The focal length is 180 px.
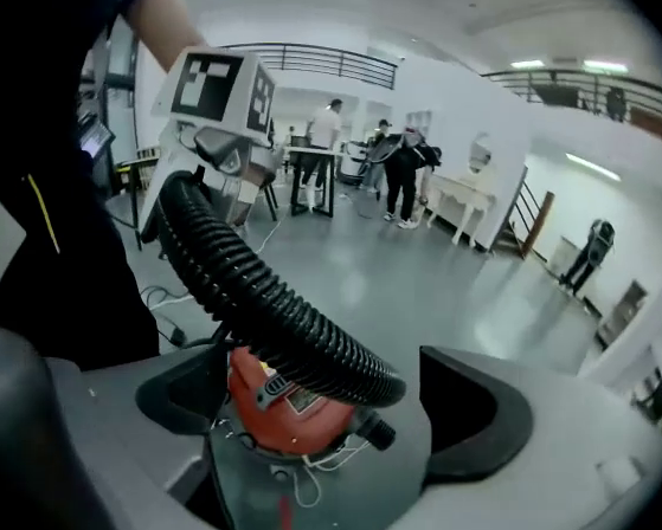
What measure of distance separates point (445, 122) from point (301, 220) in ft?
9.68

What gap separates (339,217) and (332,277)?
1.17 m

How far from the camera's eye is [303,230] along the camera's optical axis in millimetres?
1761

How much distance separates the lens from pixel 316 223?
6.363 feet

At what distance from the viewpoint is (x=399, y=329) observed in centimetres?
96.1

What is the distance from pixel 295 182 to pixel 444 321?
2.02 m

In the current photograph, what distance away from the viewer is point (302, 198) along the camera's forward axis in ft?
8.19

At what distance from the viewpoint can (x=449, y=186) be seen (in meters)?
2.12

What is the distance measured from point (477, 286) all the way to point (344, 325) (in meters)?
1.40

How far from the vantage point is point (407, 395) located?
65.4cm

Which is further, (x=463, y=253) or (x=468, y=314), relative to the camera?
(x=463, y=253)

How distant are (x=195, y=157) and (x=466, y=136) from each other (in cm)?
341.7

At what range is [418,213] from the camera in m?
2.35

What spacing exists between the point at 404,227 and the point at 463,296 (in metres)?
1.24

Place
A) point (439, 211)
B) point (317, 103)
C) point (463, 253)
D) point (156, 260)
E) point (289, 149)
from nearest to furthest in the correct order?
point (156, 260)
point (289, 149)
point (463, 253)
point (439, 211)
point (317, 103)

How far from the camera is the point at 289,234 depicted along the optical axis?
164.0 cm

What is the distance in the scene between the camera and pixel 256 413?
0.767 feet

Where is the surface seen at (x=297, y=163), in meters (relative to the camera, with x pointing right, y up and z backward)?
(-0.381, 1.195, -1.916)

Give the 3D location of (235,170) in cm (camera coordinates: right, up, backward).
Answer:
(-7.7, 7.6, -12.2)

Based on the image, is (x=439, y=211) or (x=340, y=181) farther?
(x=340, y=181)

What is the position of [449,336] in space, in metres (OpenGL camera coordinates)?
(0.719, -0.435, -0.953)

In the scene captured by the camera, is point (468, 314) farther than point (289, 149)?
No

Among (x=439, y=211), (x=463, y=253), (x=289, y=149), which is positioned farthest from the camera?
(x=439, y=211)
